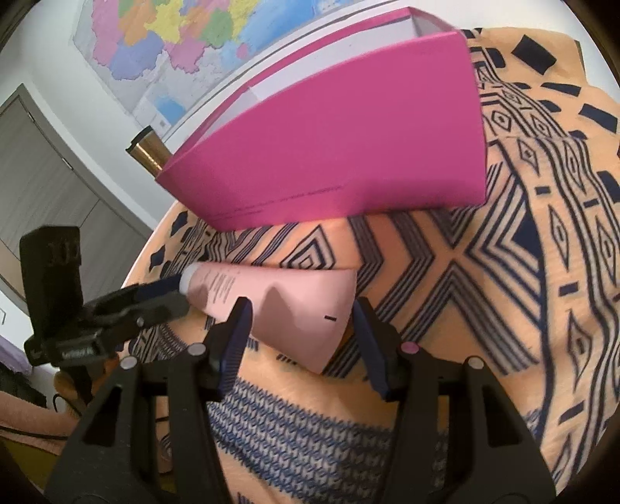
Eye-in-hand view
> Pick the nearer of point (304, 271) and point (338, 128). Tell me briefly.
Point (338, 128) is closer to the camera.
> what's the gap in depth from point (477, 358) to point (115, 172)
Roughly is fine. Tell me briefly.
901 mm more distance.
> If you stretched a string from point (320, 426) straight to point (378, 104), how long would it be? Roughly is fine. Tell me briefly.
161 mm or so.
